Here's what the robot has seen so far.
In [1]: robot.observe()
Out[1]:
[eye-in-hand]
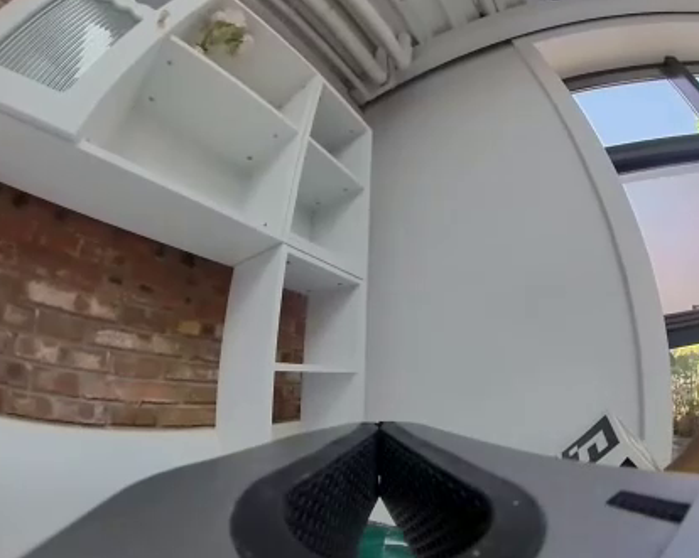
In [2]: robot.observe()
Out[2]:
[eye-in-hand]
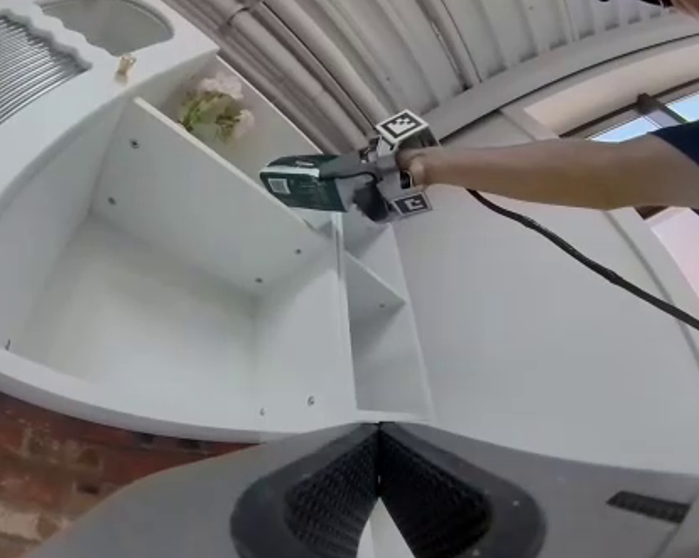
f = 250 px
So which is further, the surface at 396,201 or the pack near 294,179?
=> the pack near 294,179
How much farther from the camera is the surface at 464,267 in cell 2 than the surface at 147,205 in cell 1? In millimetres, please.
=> 569 millimetres
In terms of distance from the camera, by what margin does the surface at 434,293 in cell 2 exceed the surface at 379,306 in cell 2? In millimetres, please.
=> about 334 millimetres
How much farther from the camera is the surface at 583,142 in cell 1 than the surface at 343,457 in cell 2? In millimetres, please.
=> 624 millimetres
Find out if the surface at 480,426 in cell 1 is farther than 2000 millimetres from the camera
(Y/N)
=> N
